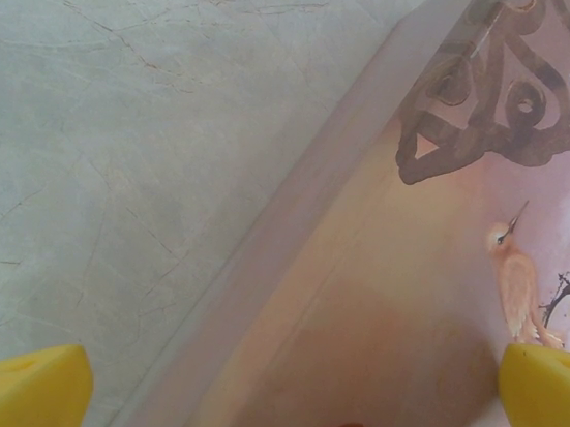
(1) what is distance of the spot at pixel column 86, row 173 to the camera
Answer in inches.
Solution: It's 5.5 inches away.
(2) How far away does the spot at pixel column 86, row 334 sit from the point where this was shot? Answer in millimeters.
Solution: Somewhere near 140 millimeters.
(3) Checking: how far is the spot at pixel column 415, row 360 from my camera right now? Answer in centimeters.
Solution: 8.3 centimeters from the camera.
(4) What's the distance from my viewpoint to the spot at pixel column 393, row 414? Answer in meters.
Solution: That's 0.082 meters.
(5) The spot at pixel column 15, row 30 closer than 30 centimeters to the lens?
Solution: Yes
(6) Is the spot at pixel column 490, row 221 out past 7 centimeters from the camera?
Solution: Yes
